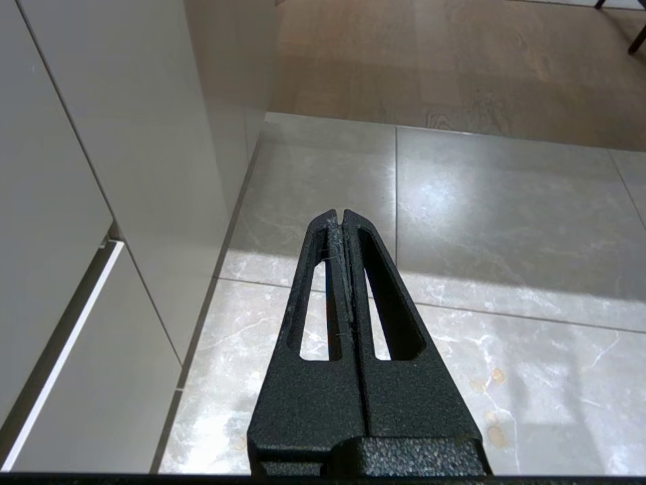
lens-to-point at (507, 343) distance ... 88.6 cm
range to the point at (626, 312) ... 95.7 cm
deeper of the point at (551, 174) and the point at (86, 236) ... the point at (551, 174)
